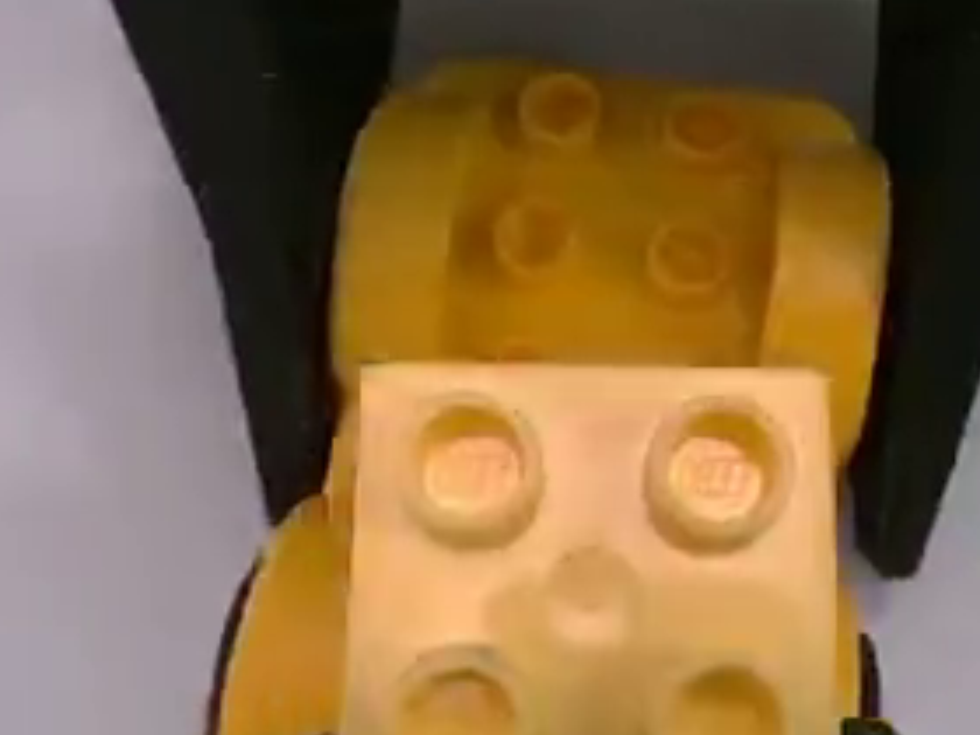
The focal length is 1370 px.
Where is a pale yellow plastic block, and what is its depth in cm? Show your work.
Pixel: (593, 708)
Endpoints: (341, 716), (838, 727)
Size in pixels = sqrt((838 - 341)**2 + (727 - 716)**2) = 497 px
Real size ~ 3.1 cm
Depth = focal length * real size / size in pixels = 1370 * 3.1 / 497 = 8.5 cm
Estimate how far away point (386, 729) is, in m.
0.085
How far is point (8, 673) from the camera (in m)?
0.151
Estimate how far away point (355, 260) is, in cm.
12.7
